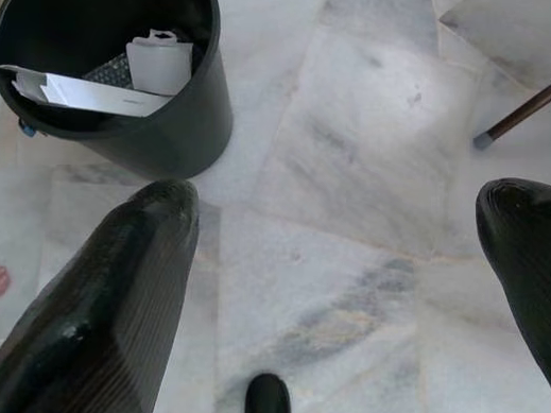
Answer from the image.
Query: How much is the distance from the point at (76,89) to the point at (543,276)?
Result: Approximately 59 centimeters.
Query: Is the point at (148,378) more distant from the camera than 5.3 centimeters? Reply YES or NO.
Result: YES.
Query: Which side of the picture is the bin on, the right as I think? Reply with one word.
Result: Left.
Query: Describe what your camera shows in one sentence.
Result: Your two dark, ridged gripper fingers are over a pale marble-look floor, near a dark bin holding white packaging and some bubble wrap.
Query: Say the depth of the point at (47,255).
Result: Approximately 77 centimeters.
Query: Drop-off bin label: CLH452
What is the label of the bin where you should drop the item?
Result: The drop-off bin's label is CLH452.
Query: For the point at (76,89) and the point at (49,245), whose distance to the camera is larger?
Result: The point at (49,245).
